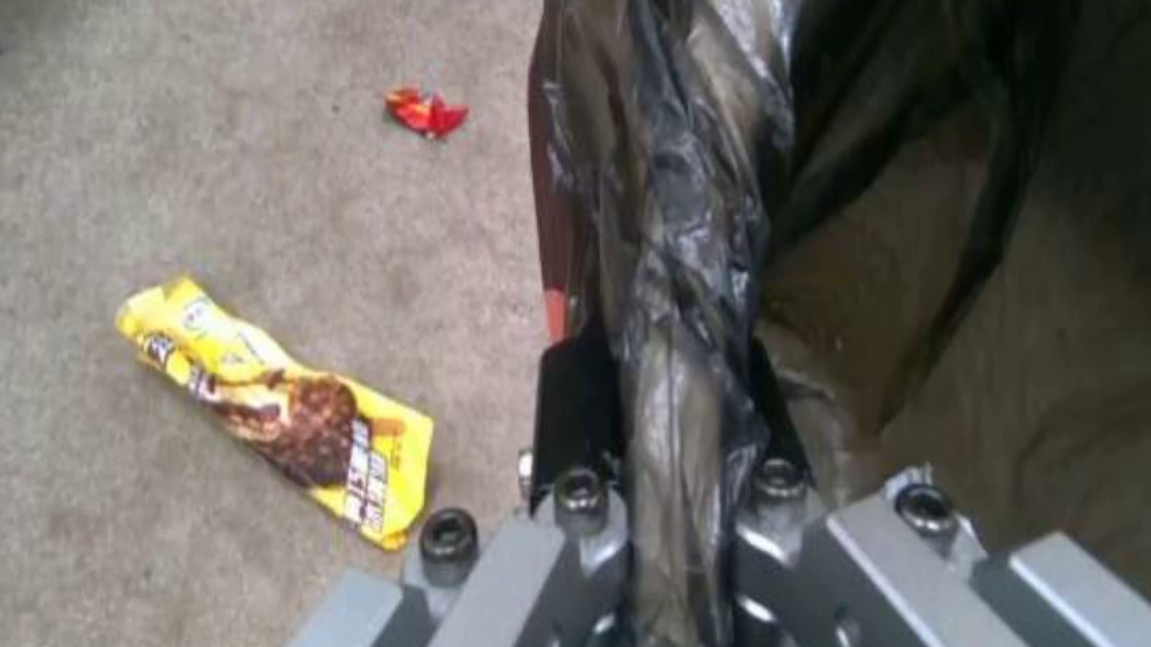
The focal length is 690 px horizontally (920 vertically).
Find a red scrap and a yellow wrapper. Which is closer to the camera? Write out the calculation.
Red scrap: at (427, 112), depth ≈ 62.9 cm
Yellow wrapper: at (281, 413), depth ≈ 43.6 cm
Comparison: 43.6 < 62.9
Closer: yellow wrapper
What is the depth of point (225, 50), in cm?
59.9
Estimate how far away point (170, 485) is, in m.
0.41
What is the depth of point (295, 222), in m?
0.53
